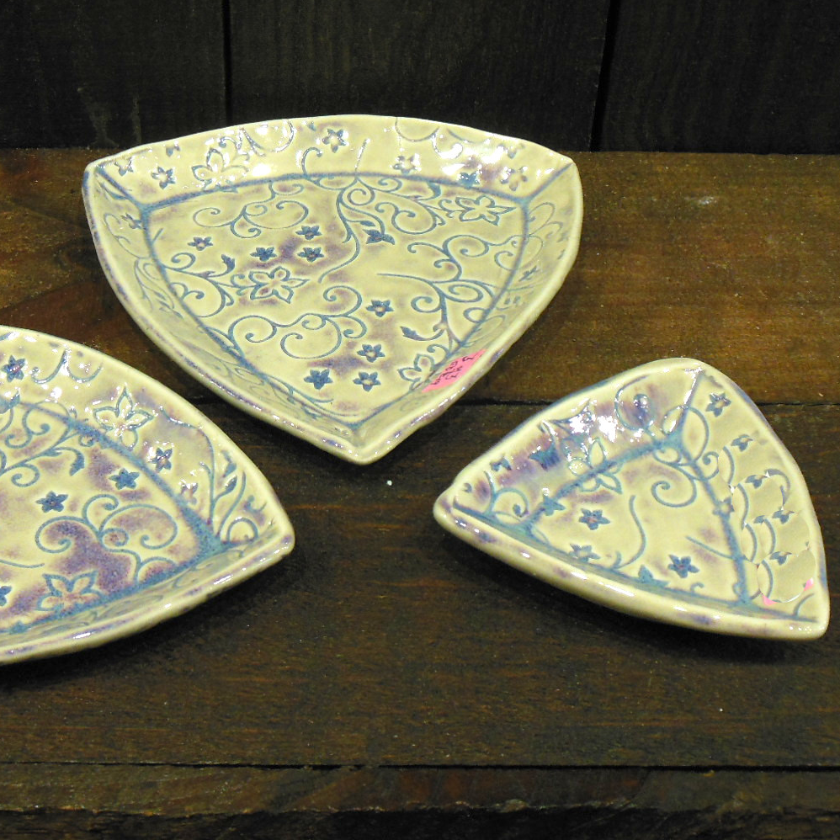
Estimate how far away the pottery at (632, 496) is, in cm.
50.2
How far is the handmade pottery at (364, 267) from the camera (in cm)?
57.7
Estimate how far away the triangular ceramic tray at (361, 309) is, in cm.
57.7
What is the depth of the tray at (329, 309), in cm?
57.7
